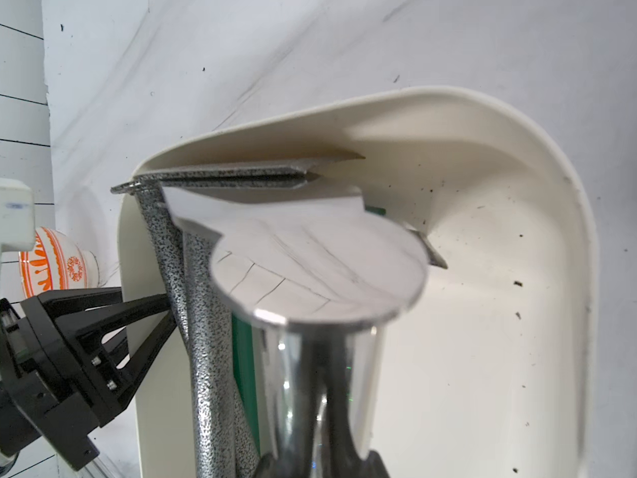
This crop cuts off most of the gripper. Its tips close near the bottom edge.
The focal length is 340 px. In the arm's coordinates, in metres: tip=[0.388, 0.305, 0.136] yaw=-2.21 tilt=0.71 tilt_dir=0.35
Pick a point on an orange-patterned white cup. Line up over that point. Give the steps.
Orange-patterned white cup: pixel (58, 266)
Going straight down, the gripper lands at: (444, 359)
Gap right in the picture ≈ -0.415 m
Gap up in the picture ≈ 0.033 m
Picture right, in the arm's axes = (cos(yaw), sin(yaw)) = (cos(-2.21), sin(-2.21)) = (-0.597, -0.803)
Picture up, in the arm's axes = (-sin(yaw), cos(yaw)) = (0.803, -0.597)
Move = gap right * picture right + gap up * picture up = -0.415 * (-0.597, -0.803) + 0.033 * (0.803, -0.597) = (0.274, 0.314) m
Goal = tip + move = (0.388, 0.305) + (0.274, 0.314) = (0.662, 0.619) m
Length of the move = sqrt(0.274^2 + 0.314^2) = 0.417 m
Lined up to begin with (within 0.02 m)? 0.417 >= 0.02, so no
